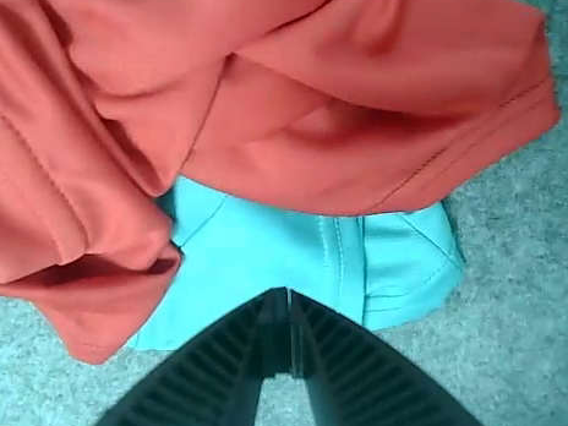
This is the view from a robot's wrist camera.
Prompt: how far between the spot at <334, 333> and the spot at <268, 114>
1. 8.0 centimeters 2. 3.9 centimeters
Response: 1

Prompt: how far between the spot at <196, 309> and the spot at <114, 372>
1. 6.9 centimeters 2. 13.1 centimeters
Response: 1

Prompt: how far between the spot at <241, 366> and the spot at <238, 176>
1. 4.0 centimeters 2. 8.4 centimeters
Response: 2

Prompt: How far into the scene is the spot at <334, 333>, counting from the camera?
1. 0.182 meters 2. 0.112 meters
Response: 2

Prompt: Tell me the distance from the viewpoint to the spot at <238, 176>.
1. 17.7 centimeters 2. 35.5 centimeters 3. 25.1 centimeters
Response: 1

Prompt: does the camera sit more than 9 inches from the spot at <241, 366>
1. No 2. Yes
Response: 1

